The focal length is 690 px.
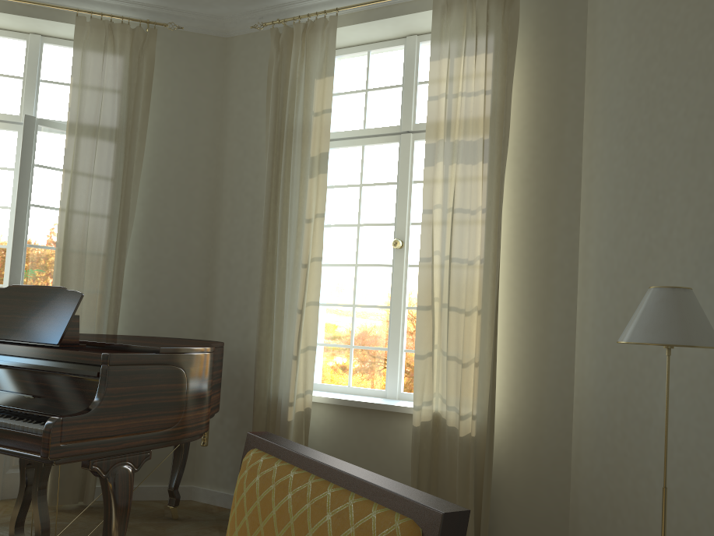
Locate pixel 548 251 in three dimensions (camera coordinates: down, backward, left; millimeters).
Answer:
(-96, -3967, -1097)

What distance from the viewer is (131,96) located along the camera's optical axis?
4946mm

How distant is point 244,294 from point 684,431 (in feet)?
9.99

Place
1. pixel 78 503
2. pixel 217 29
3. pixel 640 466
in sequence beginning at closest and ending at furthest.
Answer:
pixel 640 466, pixel 78 503, pixel 217 29

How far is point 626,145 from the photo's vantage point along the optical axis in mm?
3559

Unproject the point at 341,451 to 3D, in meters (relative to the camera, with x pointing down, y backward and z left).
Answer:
(1.19, -4.48, 0.10)

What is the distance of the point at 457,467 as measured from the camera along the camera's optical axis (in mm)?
3861

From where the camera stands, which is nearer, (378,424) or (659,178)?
(659,178)

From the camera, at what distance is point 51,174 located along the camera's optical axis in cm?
502

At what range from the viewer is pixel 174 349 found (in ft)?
10.4

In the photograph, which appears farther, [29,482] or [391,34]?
[391,34]

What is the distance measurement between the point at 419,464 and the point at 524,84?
7.67ft

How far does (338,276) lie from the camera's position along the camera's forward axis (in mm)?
5002

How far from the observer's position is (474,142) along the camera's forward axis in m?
4.04

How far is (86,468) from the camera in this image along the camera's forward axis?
9.17ft

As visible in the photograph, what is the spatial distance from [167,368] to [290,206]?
6.06 feet

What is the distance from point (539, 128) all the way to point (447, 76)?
64 cm

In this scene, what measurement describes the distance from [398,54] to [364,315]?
187 cm

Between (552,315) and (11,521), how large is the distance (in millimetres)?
3042

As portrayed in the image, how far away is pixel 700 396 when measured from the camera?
2.93 meters

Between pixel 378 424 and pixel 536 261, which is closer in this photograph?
pixel 536 261

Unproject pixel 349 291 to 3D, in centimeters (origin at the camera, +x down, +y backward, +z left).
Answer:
(17, -494, 5)

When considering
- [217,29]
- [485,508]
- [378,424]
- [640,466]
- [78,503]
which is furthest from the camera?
[217,29]
